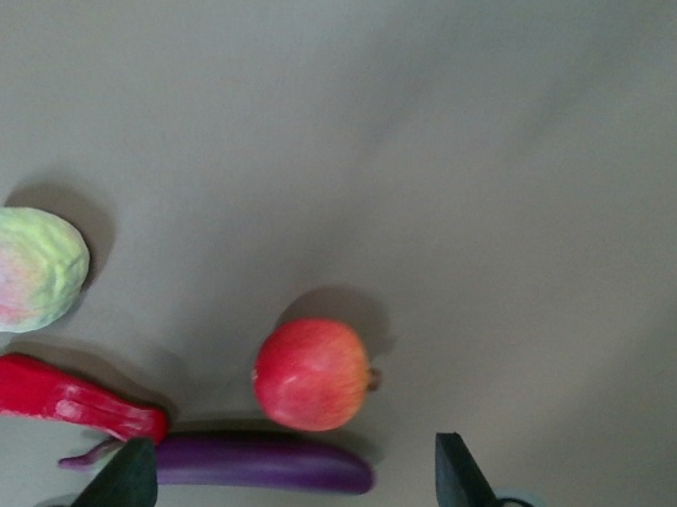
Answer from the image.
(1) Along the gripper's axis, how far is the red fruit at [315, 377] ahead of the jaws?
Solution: 13.7 cm.
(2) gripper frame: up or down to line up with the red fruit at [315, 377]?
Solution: Down.
